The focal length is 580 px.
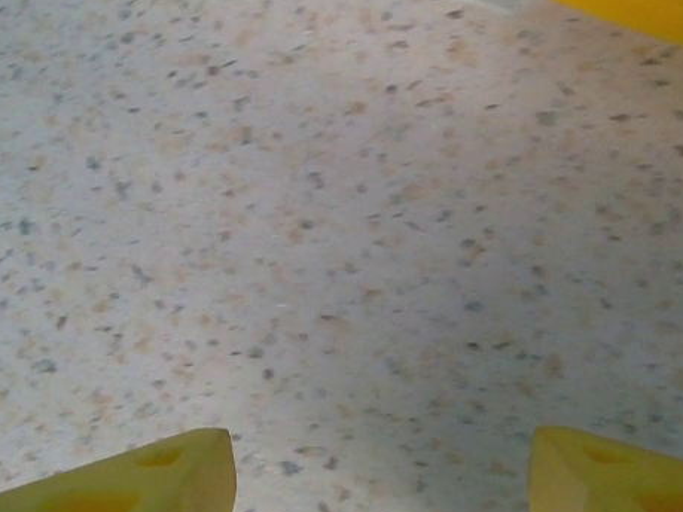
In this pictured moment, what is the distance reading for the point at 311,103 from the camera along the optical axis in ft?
0.456

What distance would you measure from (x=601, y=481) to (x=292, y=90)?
10.7 cm

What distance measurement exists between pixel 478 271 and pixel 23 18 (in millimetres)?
149

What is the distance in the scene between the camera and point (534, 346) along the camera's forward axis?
11.8cm

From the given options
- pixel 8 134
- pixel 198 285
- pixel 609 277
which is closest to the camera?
pixel 609 277

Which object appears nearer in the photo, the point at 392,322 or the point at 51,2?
the point at 392,322

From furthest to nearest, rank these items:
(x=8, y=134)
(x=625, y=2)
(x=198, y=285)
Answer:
(x=8, y=134)
(x=198, y=285)
(x=625, y=2)

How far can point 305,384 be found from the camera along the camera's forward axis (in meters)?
0.132

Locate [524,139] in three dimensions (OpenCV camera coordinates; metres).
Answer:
(0.039, -0.025, 0.123)

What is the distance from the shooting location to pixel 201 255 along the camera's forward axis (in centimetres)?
14.4

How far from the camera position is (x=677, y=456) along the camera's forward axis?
108 millimetres

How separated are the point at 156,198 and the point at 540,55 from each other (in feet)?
0.322

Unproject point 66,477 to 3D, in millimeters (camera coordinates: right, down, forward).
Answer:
(-35, 28, 76)

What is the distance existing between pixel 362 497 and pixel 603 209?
79 mm

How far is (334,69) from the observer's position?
0.453 feet

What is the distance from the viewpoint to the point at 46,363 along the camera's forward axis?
0.154m

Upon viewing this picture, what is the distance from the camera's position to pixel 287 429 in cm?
13.2

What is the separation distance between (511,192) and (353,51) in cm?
5.1

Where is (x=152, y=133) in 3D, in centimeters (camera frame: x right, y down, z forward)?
(-4.9, -3.2, 15.2)

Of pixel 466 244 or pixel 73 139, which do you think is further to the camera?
pixel 73 139

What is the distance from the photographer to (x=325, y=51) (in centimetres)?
13.9

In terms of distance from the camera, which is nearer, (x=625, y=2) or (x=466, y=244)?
(x=625, y=2)

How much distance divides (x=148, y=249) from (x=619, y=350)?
0.365 ft
